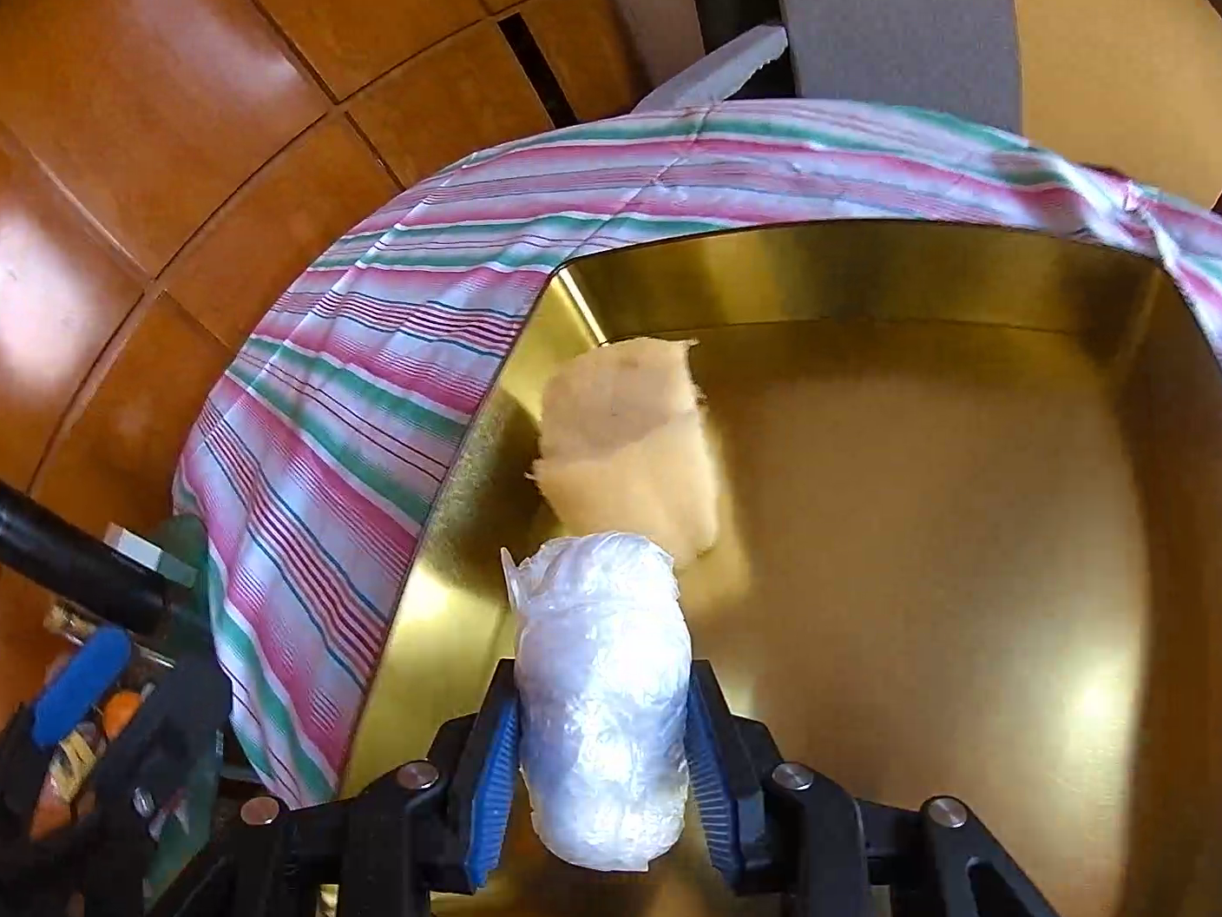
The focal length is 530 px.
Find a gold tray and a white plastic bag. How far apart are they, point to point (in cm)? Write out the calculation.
Gold tray: pixel (995, 573), depth ≈ 13.6 cm
White plastic bag: pixel (600, 623), depth ≈ 9.8 cm
Offset in the image plane ≈ 12.6 cm
Depth offset = 13.6 - 9.8 = 3.8 cm
Straight-line distance = √(offset in the image plane² + depth offset²) = √(12.6² + 3.8²) = 13.2 cm
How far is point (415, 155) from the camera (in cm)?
68.4
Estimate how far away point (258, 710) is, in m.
0.24
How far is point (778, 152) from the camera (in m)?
0.28
